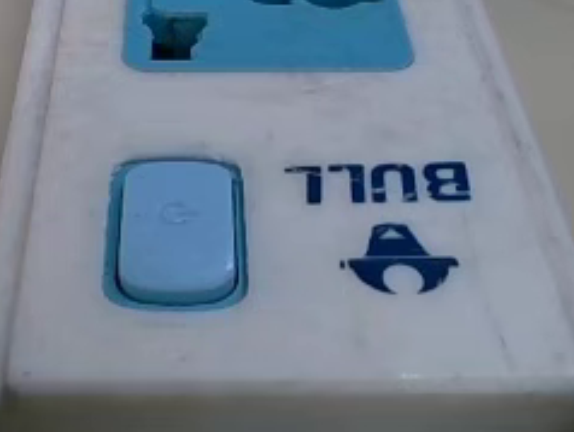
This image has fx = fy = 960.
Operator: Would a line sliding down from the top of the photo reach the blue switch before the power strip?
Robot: No.
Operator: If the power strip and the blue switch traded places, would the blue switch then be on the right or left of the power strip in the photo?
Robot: Right.
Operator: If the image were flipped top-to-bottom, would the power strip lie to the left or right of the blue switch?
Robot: Right.
